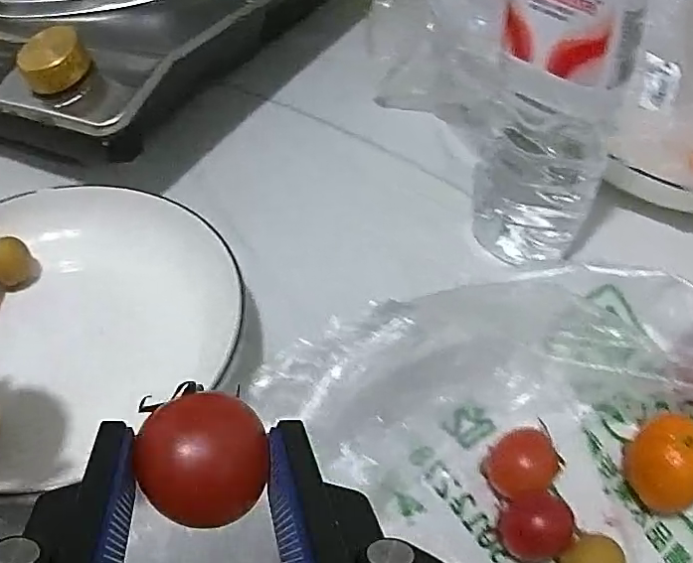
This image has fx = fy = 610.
For this image, determine the depth of point x=95, y=356.
a) 0.446 m b) 0.141 m c) 0.251 m
c)
How far off is point x=273, y=118 from point x=437, y=551?
a) 0.803 m b) 1.296 m c) 0.309 m d) 0.498 m
c)
Which is farther from the spot the photo was taken from, point x=580, y=108 or point x=437, y=551?
a) point x=580, y=108 b) point x=437, y=551
a)
